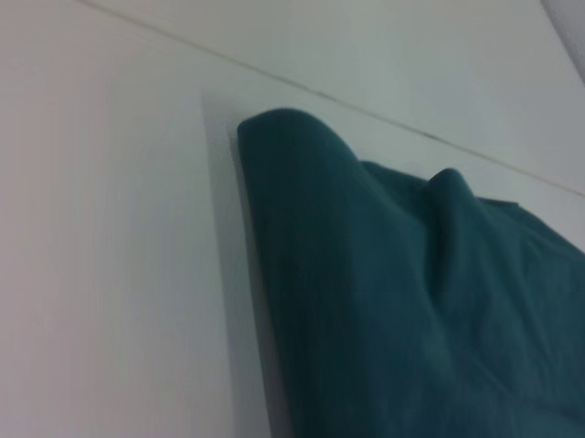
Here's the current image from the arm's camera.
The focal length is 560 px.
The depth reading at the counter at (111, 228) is twenty-one centimetres.
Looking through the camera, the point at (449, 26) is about fifty-six centimetres away.
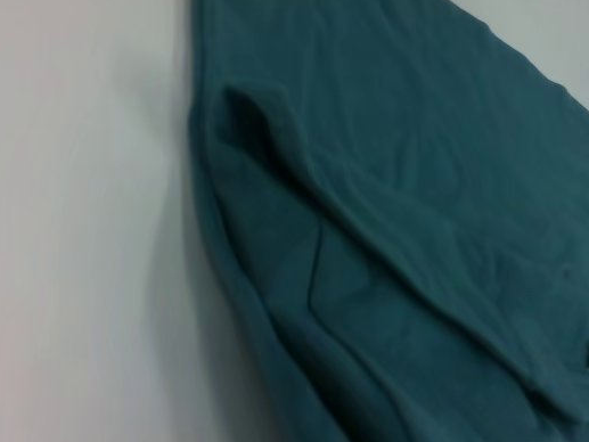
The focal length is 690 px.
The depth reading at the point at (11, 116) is twenty centimetres.
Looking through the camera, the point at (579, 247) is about forty-four centimetres away.
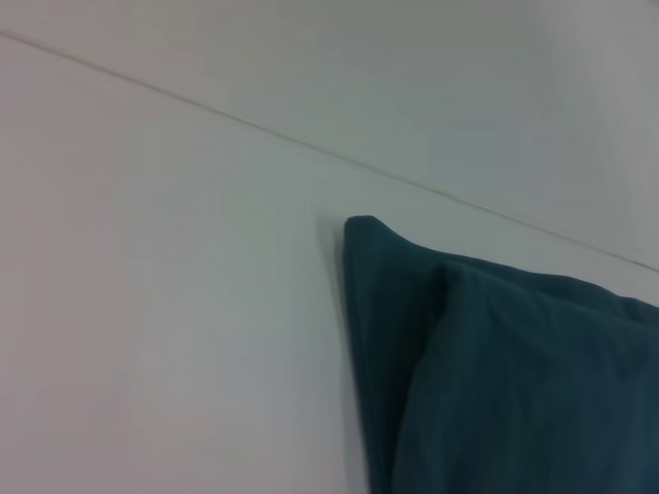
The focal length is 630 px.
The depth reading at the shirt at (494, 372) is twenty-six centimetres.
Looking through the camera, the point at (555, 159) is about forty-two centimetres away.
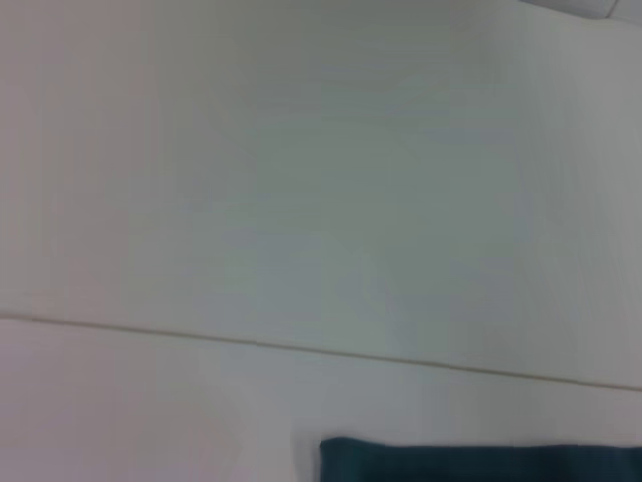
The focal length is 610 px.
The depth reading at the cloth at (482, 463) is thirty centimetres.
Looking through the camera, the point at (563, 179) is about fifty centimetres away.
